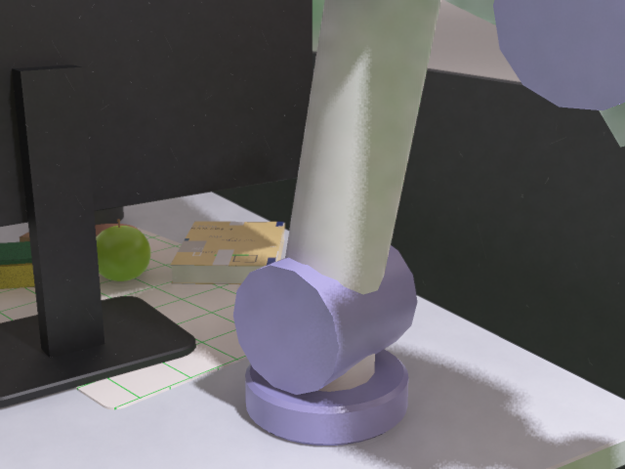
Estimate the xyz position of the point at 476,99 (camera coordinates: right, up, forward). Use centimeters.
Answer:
(21.1, 17.5, 109.7)

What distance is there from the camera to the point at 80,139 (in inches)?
30.50

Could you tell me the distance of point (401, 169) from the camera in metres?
0.645

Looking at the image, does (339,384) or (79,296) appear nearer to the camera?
(339,384)

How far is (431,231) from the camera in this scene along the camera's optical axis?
4.004 ft

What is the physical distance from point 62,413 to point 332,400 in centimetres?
23.8

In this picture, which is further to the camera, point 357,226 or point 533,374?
point 533,374

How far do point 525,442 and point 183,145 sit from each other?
0.438 meters

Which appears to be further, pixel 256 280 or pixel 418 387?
pixel 418 387

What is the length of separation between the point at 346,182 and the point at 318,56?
0.095m

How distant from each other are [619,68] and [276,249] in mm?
677

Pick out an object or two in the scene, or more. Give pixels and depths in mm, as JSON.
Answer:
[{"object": "book", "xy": [227, 251], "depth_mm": 1068}]

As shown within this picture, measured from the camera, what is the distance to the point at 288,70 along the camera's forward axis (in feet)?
3.012

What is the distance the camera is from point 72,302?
809mm

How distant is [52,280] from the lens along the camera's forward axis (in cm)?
79.2

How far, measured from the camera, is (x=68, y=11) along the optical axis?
0.767 meters

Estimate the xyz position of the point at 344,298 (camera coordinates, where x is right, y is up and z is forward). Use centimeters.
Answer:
(2.5, -5.0, 65.8)

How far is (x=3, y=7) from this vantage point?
0.734 metres
